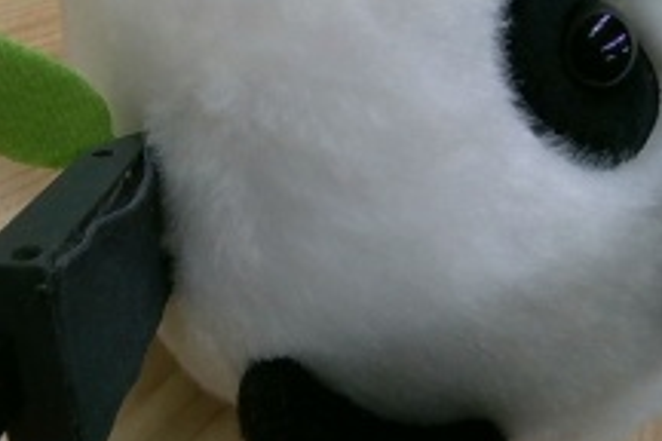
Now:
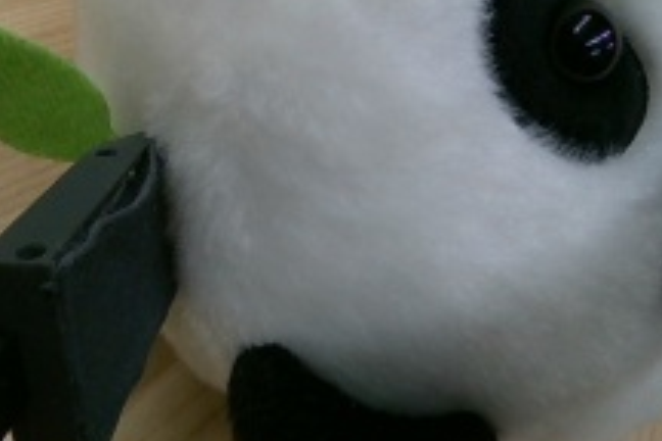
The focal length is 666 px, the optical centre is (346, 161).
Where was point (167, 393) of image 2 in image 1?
[166, 398]
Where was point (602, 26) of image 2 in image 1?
[617, 30]
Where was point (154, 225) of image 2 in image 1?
[151, 226]
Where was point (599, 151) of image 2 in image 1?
[613, 157]
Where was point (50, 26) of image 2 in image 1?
[30, 18]
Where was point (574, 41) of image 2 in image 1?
[589, 46]
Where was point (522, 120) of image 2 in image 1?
[538, 129]
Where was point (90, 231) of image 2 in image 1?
on the gripper
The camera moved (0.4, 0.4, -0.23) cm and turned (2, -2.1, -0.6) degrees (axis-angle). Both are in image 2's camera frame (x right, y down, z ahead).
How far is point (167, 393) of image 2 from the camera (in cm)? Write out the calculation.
Same point in image 1: (166, 398)
Lens distortion: small
Corrected for the turn = (166, 398) rotated by (-2, 2.1, 0.6) degrees = (187, 420)
Parallax in y = 420 - 393 = 27 px
Pixels from centre = 420 - 161 = 259 px
Depth = (focal length * move down - pixels from centre * move ahead) / parallax = (666 * 0.4 - 259 * (-0.23)) / 27 = (266.4 - (-59.57)) / 27 = 325.97 / 27 = 12.1 cm
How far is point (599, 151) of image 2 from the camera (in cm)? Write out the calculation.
Same point in image 1: (613, 157)
Lens distortion: small
Corrected for the turn = (613, 157) rotated by (-2, 2.1, 0.6) degrees = (642, 183)
Parallax in x = 642 - 599 = 43 px
Pixels from centre = 642 - 346 = 296 px
Depth = (focal length * move right - pixels from centre * move ahead) / parallax = (666 * 0.4 - 296 * (-0.23)) / 43 = (266.4 - (-68.08)) / 43 = 334.48 / 43 = 7.8 cm
